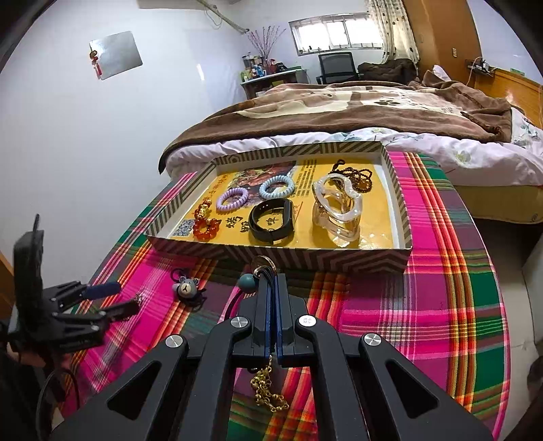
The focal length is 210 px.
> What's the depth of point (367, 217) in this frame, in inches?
Estimated at 9 in.
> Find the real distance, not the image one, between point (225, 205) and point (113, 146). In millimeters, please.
Approximately 1340 mm.
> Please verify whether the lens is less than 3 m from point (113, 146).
yes
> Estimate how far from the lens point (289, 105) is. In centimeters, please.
Approximately 90 cm.
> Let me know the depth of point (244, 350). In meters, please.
0.07 m, roughly.
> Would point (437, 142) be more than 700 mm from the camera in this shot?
no
